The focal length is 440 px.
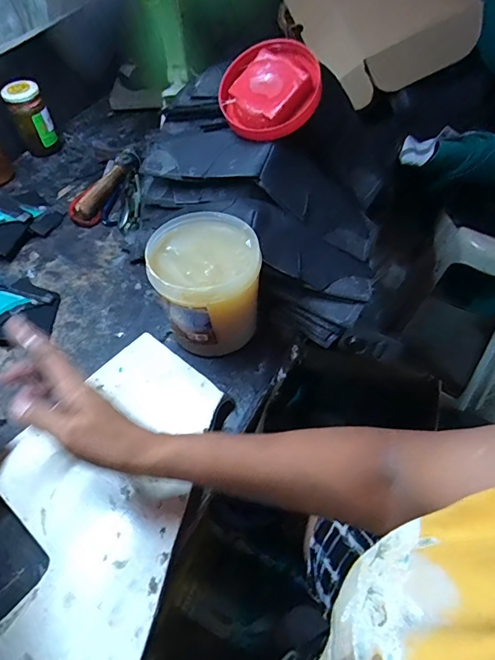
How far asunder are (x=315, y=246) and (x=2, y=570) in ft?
1.57

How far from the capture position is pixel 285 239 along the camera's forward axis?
54.1cm

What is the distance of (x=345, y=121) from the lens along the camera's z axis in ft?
1.86

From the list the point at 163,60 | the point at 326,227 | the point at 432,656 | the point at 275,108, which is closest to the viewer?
the point at 432,656

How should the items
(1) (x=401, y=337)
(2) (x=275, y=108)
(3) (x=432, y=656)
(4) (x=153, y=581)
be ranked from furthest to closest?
(1) (x=401, y=337) > (2) (x=275, y=108) > (4) (x=153, y=581) > (3) (x=432, y=656)

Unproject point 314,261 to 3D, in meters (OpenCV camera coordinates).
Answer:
(0.085, -0.087, 0.556)

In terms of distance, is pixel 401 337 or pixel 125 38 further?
pixel 401 337

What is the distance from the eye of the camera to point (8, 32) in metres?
0.75

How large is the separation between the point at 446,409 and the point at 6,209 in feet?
3.87

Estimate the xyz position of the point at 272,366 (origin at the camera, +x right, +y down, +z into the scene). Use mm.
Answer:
(30, 44, 532)

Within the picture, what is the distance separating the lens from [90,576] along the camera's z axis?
0.38 metres

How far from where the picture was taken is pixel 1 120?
30.55 inches

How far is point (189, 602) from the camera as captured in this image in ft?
3.31

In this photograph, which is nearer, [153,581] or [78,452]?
[78,452]

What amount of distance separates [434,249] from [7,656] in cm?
106.5

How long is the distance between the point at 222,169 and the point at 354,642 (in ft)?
1.59

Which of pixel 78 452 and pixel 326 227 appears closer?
pixel 78 452

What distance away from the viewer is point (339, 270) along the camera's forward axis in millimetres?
566

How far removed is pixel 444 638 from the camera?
0.20 metres

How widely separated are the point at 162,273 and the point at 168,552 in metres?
0.27

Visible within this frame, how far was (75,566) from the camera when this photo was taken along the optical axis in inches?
15.11

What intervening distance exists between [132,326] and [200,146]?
253 mm

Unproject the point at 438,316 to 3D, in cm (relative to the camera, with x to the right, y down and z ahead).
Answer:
(56.6, -4.1, 130.7)
